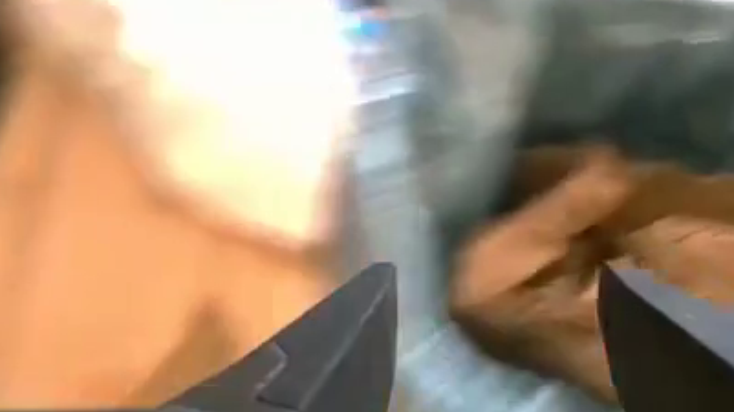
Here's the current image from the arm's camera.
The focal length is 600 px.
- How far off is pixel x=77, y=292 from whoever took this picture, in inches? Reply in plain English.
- About 17.4 in from the camera.
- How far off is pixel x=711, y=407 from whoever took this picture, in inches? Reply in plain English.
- About 2.6 in from the camera.
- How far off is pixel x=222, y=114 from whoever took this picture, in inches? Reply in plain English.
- About 17.5 in from the camera.
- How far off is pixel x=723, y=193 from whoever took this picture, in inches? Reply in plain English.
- About 9.7 in from the camera.
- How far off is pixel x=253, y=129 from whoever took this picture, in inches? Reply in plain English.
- About 17.3 in from the camera.
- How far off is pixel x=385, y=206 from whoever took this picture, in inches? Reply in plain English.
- About 6.7 in from the camera.
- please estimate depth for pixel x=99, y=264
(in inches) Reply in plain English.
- About 17.8 in from the camera.
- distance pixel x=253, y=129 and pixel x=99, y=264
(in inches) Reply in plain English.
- Best guess: 5.8 in.
